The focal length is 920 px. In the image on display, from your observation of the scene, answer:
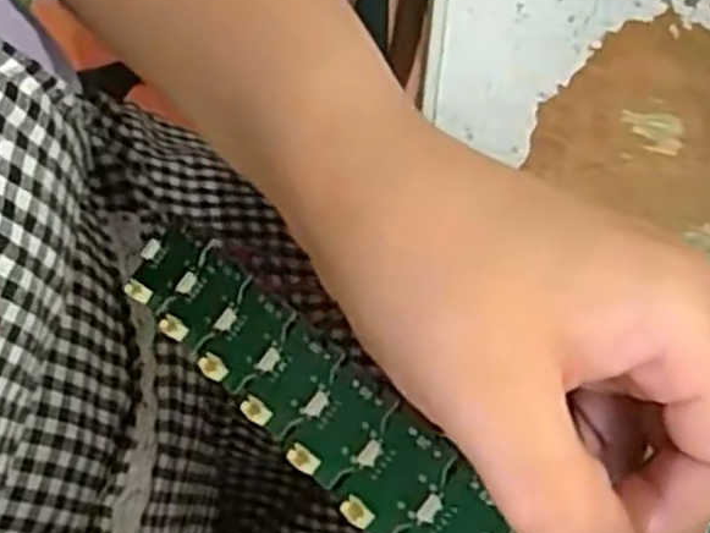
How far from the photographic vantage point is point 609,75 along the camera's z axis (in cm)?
31.1

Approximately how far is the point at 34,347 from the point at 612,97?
0.658ft

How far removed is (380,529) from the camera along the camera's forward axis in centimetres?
23.5

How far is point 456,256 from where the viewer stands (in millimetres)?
187

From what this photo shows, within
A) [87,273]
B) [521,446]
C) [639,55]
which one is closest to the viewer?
[521,446]

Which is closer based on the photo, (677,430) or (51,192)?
(677,430)

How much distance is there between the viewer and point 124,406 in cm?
37.3

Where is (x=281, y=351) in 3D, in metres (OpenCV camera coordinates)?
(-0.022, 0.024, 0.269)

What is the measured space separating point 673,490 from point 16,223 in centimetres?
17.3

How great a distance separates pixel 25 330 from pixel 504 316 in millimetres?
142

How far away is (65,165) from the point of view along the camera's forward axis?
266 millimetres

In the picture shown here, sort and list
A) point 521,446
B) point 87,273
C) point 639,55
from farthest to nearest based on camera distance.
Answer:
1. point 87,273
2. point 639,55
3. point 521,446

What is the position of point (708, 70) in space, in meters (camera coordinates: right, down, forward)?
(0.120, -0.067, 0.313)

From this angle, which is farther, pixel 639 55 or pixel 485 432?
pixel 639 55

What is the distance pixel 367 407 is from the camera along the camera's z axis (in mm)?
250

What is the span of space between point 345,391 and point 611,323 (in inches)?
3.53

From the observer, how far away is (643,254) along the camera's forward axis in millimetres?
188

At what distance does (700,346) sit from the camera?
18.5 centimetres

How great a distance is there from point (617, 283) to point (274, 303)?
0.391 ft

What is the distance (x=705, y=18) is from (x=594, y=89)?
50 mm

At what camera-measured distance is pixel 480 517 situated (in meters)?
0.23

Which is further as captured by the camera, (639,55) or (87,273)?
(87,273)

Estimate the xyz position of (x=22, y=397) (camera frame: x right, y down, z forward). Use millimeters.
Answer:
(-98, 38, 270)
